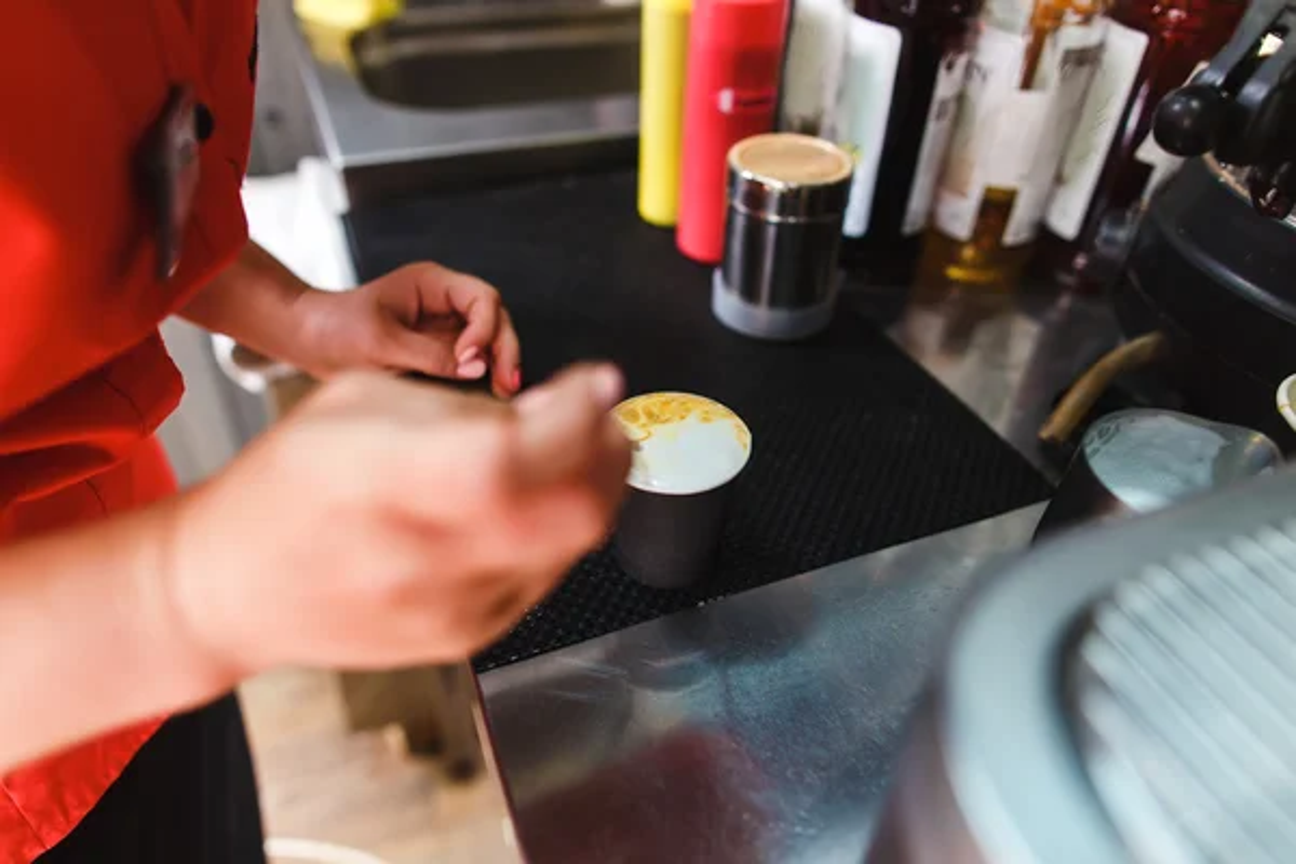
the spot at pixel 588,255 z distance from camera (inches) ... 36.7
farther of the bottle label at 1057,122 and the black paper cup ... bottle label
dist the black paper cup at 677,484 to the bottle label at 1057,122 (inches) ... 16.3
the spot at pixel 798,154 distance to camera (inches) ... 31.1
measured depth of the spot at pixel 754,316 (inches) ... 32.3
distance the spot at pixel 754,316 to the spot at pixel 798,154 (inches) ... 4.2
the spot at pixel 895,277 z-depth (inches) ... 36.7
